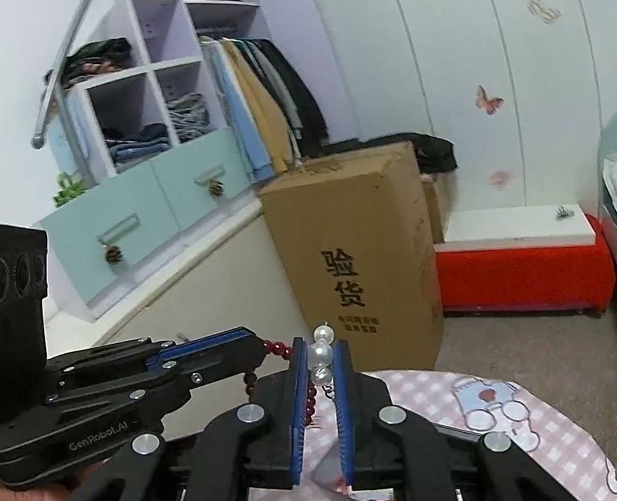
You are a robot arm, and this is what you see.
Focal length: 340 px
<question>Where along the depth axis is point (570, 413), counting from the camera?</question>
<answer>Roughly 30.4 inches.</answer>
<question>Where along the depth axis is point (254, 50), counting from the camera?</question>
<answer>Roughly 46.4 inches.</answer>
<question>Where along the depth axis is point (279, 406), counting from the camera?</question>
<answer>Roughly 3.3 inches.</answer>
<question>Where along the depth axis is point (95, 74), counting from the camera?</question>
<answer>Roughly 29.5 inches.</answer>
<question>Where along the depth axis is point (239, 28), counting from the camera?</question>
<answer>Roughly 54.1 inches.</answer>
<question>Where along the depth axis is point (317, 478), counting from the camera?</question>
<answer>Roughly 9.6 inches.</answer>
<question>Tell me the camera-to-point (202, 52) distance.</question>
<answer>Roughly 40.3 inches.</answer>
